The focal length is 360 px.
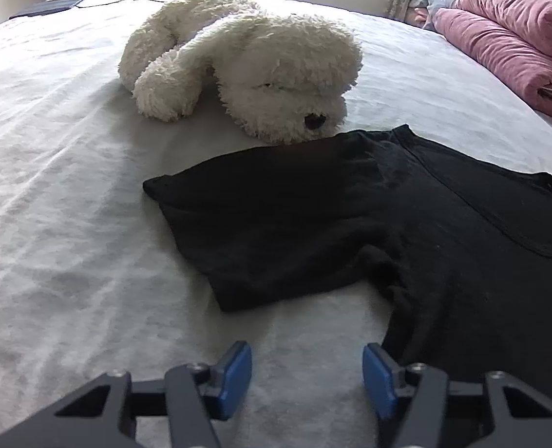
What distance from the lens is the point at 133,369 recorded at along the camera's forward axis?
0.474 ft

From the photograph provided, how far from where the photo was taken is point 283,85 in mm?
283

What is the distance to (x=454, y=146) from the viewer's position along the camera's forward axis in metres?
0.372

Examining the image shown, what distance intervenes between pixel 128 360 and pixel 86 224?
99mm

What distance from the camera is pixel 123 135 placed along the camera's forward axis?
0.287m

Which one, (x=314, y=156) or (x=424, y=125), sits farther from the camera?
(x=424, y=125)

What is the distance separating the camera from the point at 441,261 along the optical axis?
21.9cm

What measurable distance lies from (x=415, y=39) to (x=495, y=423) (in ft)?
3.619

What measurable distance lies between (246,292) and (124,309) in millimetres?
62

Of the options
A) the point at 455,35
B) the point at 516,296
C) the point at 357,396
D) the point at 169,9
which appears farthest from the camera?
the point at 455,35

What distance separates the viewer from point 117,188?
23.5 centimetres

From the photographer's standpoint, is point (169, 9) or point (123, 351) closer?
point (123, 351)

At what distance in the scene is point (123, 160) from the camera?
0.853ft

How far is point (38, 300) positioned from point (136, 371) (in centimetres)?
7.1

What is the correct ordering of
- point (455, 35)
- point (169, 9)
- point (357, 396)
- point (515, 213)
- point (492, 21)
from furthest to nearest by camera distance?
point (455, 35)
point (492, 21)
point (169, 9)
point (515, 213)
point (357, 396)

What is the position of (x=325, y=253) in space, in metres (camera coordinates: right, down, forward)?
(0.028, 0.017, 0.204)

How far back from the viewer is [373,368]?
0.393 ft

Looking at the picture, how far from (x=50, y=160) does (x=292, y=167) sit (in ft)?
0.634

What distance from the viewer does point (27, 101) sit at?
335 millimetres

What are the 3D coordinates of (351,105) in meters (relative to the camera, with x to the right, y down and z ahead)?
(0.085, -0.139, 0.404)

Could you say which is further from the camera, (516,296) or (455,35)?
(455,35)

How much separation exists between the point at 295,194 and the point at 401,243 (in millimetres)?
77

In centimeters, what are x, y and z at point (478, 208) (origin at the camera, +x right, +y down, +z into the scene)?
(17.1, -1.7, 27.7)
